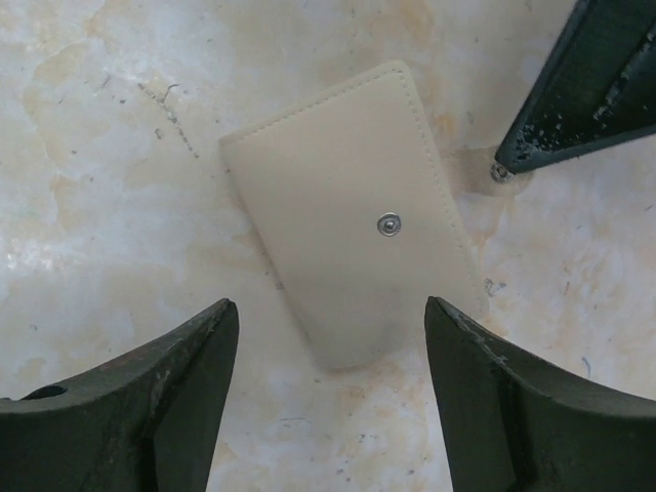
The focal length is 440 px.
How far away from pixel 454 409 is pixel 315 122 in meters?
0.099

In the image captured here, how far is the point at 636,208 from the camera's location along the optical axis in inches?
10.01

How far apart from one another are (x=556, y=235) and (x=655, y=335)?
0.396 feet

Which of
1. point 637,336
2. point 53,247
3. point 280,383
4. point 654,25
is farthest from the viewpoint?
point 637,336

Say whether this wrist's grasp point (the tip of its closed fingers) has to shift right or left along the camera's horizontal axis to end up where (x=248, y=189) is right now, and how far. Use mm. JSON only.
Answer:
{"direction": "left", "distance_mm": 31}

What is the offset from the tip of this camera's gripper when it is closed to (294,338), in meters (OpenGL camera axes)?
(-0.016, -0.021, -0.053)

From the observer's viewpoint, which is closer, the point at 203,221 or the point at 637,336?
the point at 203,221

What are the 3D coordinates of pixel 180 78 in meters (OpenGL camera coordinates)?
(-0.055, 0.062, -0.167)

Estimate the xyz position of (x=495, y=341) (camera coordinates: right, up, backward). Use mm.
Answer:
(41, -23, -106)

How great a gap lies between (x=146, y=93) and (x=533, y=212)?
0.628ft

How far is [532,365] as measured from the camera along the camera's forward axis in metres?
0.091

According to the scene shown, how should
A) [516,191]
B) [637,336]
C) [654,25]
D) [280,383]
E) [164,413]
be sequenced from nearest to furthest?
[164,413] < [654,25] < [280,383] < [516,191] < [637,336]

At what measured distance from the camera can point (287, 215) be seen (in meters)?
0.163

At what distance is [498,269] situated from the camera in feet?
0.757

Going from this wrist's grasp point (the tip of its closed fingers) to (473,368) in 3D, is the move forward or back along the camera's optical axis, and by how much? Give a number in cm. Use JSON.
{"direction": "back", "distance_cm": 4.9}

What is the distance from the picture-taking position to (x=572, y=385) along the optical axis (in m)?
0.080

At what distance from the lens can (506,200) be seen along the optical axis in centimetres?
22.4

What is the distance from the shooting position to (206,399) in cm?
11.6

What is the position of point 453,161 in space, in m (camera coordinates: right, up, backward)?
(0.060, 0.040, -0.210)

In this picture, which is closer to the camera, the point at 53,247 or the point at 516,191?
the point at 53,247

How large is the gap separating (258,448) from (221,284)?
0.082 m

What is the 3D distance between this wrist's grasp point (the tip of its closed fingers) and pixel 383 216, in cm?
3.9

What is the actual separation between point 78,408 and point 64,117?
129 mm

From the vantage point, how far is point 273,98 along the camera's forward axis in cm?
17.8

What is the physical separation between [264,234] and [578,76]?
0.406ft

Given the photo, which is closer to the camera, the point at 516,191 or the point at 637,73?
the point at 637,73

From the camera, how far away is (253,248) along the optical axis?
18.8cm
